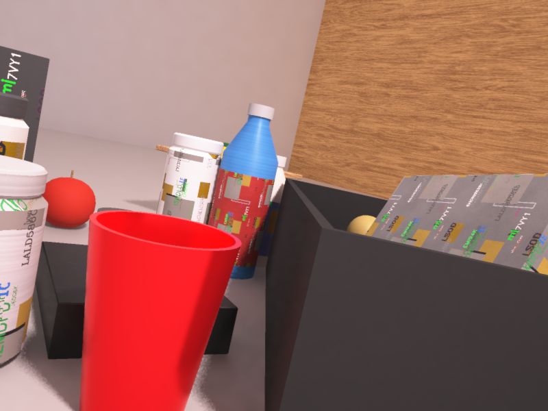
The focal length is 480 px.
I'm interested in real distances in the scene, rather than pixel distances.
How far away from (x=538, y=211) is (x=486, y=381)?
0.118m

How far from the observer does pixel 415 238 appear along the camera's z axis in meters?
0.364

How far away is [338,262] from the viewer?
0.698 ft

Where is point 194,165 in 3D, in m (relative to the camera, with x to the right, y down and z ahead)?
(-0.089, -0.045, 0.533)

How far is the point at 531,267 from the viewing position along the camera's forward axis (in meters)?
0.271

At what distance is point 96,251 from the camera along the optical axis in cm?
21.6

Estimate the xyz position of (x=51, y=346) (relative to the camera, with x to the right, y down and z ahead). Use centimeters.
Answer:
(-13.1, 8.3, 28.1)

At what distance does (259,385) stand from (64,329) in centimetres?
12.5

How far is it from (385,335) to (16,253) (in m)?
0.191

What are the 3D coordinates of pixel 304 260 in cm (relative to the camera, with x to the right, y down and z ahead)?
(1.6, 2.9, 24.7)

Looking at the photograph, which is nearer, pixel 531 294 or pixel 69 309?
pixel 531 294

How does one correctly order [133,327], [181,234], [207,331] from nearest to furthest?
[133,327], [207,331], [181,234]

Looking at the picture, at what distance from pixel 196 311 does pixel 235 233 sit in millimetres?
308

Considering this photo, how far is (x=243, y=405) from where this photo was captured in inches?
10.99

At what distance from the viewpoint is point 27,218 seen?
9.82 inches

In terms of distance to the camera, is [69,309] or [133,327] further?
[69,309]

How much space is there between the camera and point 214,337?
334mm

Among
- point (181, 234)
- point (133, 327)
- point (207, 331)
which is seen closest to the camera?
point (133, 327)

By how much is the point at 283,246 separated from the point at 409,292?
20.1 cm

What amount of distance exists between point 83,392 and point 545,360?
0.220 meters

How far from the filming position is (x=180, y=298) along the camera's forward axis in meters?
0.215

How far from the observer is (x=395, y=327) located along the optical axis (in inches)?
8.52
